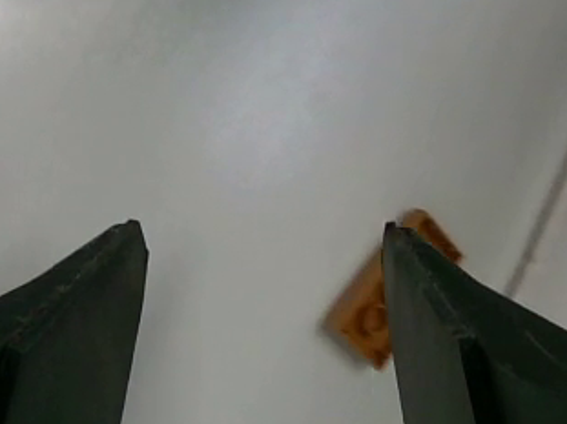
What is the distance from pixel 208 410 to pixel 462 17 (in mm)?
198

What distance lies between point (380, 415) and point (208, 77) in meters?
0.165

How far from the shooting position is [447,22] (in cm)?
30.8

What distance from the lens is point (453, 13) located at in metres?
0.309

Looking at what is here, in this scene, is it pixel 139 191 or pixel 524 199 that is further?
pixel 524 199

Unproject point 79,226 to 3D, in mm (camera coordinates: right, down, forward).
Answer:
(-70, 5, 248)

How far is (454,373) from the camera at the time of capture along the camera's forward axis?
8.9 cm

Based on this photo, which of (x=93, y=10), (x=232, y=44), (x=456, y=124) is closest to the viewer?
(x=93, y=10)

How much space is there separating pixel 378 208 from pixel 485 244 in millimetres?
64

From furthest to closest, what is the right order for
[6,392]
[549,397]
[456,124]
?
[456,124] > [6,392] > [549,397]

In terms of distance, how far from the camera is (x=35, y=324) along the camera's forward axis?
0.095m

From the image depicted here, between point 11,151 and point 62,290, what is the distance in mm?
141

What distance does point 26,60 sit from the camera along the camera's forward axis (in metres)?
0.233

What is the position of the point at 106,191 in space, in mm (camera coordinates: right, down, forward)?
(-62, -7, 251)

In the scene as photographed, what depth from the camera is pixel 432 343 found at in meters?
0.102

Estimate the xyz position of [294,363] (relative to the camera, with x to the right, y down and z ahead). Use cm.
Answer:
(0.5, 6.1, 29.5)

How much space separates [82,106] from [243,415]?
13.5cm

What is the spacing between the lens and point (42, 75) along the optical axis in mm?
236

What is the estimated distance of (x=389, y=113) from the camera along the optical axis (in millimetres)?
301

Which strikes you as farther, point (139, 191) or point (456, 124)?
point (456, 124)

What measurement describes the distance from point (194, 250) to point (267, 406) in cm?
7.2

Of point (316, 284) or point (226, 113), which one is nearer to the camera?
point (226, 113)

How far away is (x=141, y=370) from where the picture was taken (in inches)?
10.45
